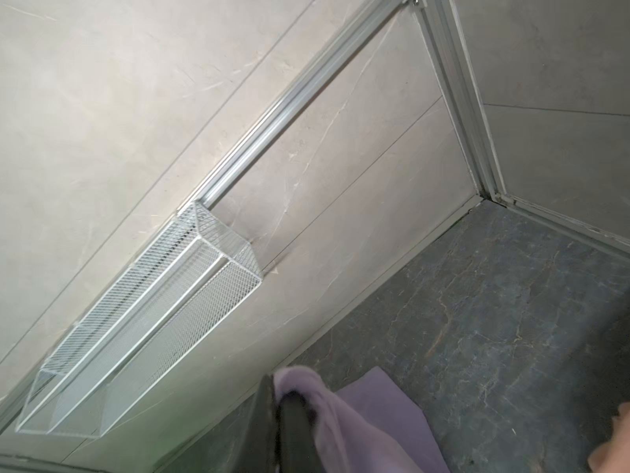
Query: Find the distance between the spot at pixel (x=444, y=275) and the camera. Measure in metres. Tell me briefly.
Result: Measured from the camera, the spot at pixel (x=444, y=275) is 0.565 metres away.
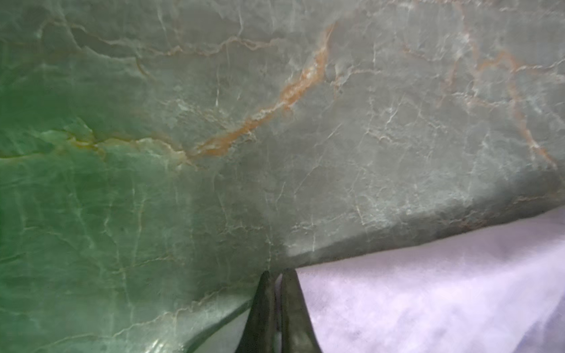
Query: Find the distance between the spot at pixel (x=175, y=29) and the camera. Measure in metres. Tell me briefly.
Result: Measured from the camera, the spot at pixel (x=175, y=29) is 0.086 metres away.
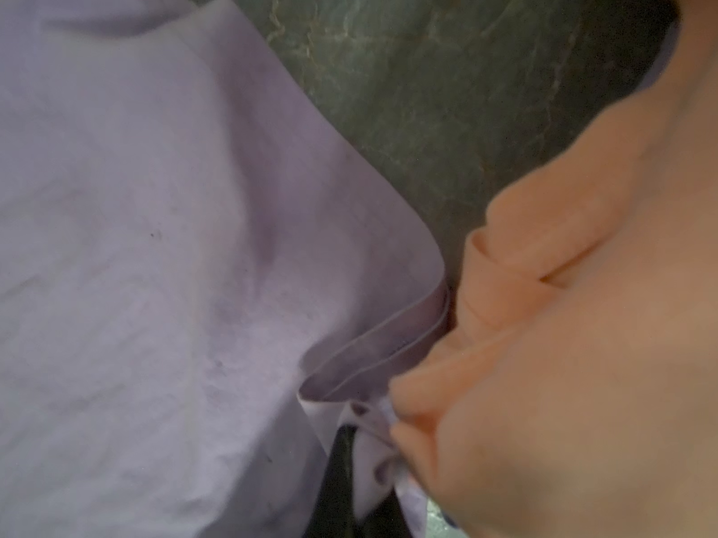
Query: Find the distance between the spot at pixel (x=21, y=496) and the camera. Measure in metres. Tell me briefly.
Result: Measured from the camera, the spot at pixel (x=21, y=496) is 0.179 metres away.
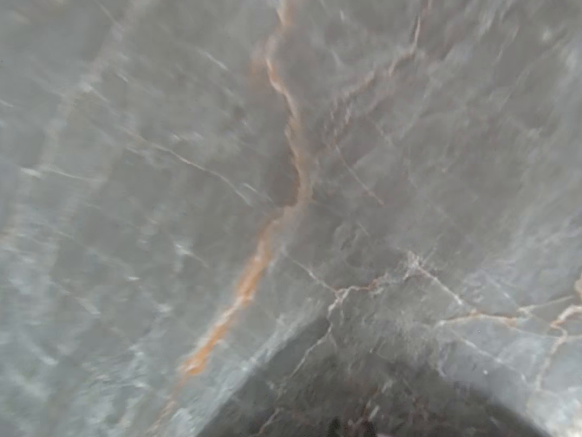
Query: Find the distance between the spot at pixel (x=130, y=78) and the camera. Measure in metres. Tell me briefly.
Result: Measured from the camera, the spot at pixel (x=130, y=78) is 0.136 metres away.
